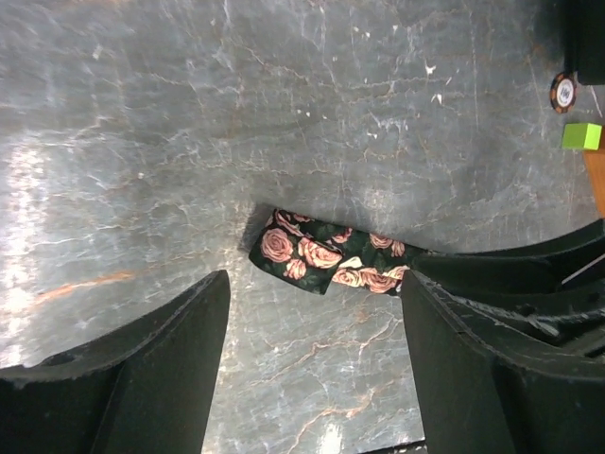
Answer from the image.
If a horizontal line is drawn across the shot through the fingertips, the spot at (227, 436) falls below it.
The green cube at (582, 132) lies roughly 0.395 m from the fingertips.
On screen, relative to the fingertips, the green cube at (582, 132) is higher.
